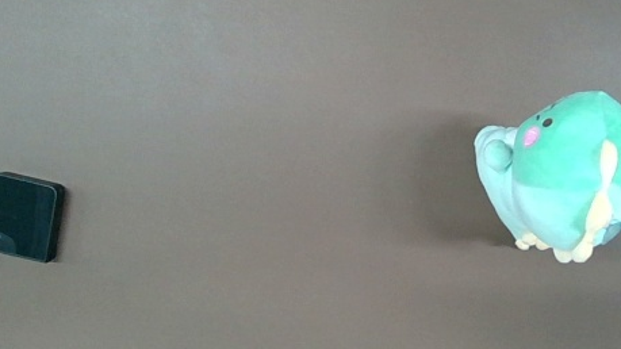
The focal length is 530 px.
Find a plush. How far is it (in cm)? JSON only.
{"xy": [563, 176], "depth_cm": 38.6}
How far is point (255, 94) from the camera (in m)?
0.547
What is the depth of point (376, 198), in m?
0.561
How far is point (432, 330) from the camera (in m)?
0.578
